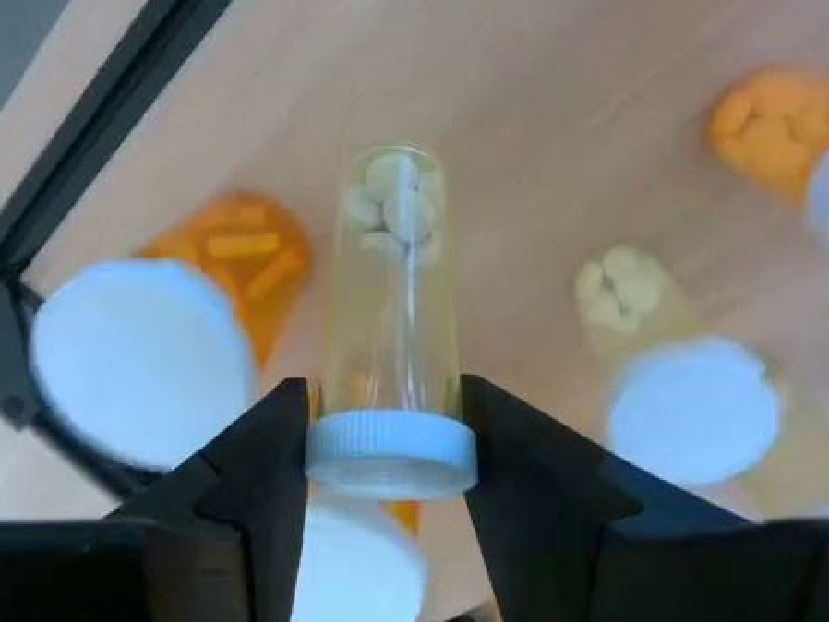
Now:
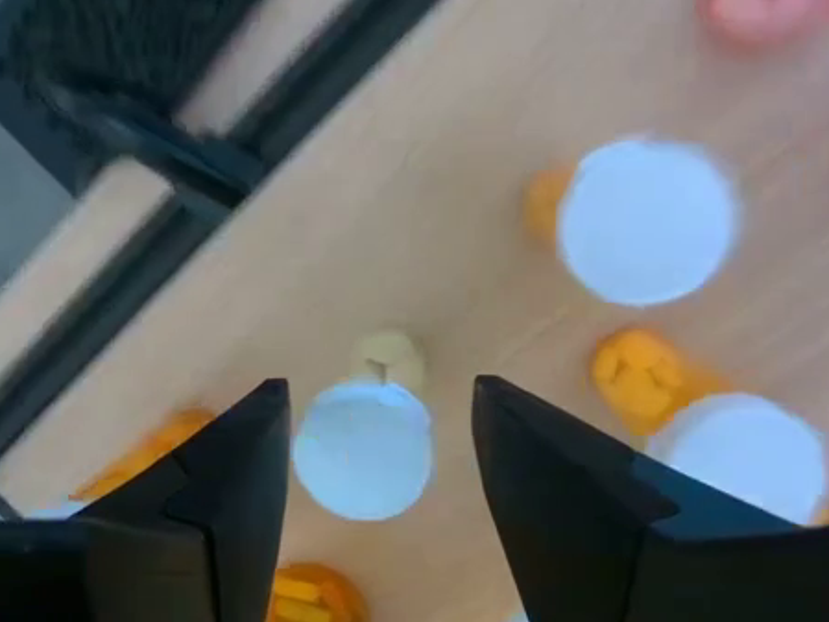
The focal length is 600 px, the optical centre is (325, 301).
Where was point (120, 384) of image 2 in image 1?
[158, 160]
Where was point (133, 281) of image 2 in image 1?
[165, 49]
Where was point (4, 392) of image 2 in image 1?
[34, 186]
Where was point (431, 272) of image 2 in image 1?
[522, 6]
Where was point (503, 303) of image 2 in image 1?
[608, 45]
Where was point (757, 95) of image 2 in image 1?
out of view
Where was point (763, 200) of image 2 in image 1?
out of view
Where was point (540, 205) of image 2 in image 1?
out of view
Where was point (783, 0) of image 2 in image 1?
out of view
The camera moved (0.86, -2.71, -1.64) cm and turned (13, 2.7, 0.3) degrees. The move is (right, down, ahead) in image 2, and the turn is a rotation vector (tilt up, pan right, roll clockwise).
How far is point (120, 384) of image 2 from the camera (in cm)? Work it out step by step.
Same point in image 1: (158, 160)
Lens distortion: small
Without the rotation = (158, 160) rotated by (-13, -2.7, -0.3) degrees = (132, 299)
Parallax in y = 299 − 384 = -85 px
Pixels from centre = 299 − 301 = -2 px
Depth = (focal length × move down − pixels from centre × move ahead) / parallax = (600 × (-2.71) − (-2) × (-1.64)) / (-85) = (-1626 − 3.28) / (-85) = -1629.28 / (-85) = 19.2 cm
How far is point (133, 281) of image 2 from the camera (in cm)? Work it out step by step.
Same point in image 1: (165, 49)
Lens distortion: small
Without the rotation = (165, 49) rotated by (-13, -2.7, -0.3) degrees = (145, 196)
Parallax in y = 196 − 281 = -85 px
Pixels from centre = 196 − 301 = -105 px
Depth = (focal length × move down − pixels from centre × move ahead) / parallax = (600 × (-2.71) − (-105) × (-1.64)) / (-85) = (-1626 − 172.2) / (-85) = -1798.2 / (-85) = 21.2 cm
